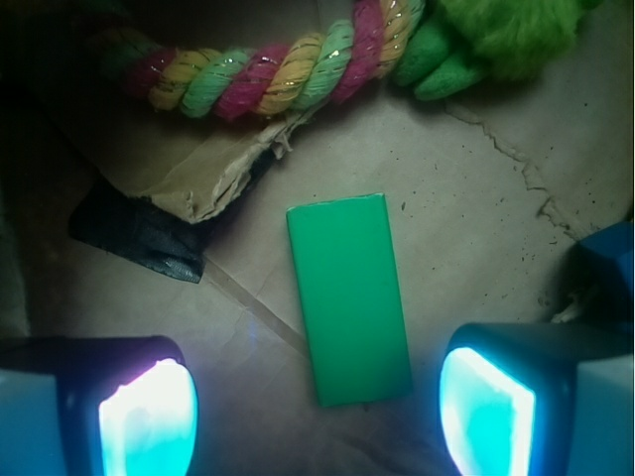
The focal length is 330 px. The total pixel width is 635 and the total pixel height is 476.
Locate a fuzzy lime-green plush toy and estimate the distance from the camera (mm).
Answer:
(497, 39), 103 mm

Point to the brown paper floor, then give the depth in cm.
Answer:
[477,197], 14.2 cm

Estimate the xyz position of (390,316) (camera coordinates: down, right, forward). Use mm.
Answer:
(29, 35, 128)

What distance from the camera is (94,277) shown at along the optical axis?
5.73 inches

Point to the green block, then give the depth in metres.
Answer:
(350, 297), 0.129 metres

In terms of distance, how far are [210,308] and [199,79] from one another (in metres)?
0.092

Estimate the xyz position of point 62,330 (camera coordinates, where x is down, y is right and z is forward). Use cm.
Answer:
(4.1, -11.2, 14.5)

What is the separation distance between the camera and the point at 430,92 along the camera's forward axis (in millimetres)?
126

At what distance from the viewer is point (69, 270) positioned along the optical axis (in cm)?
14.6

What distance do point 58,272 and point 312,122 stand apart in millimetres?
136

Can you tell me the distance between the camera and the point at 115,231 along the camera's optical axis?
5.68 inches

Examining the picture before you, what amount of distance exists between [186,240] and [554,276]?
16.4 cm

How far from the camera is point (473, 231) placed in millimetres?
142

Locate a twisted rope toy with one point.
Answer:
(268,68)

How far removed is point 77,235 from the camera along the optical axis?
0.146 m

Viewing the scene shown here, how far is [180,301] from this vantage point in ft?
0.474

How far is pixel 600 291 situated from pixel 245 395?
161 mm

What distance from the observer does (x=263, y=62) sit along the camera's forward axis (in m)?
0.108
